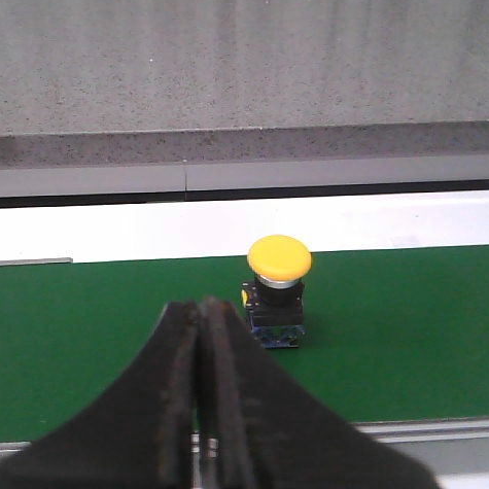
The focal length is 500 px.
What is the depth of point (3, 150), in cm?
53.3
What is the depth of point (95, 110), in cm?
55.9
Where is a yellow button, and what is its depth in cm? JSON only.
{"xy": [280, 257], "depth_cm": 31.5}
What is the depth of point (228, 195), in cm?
59.5
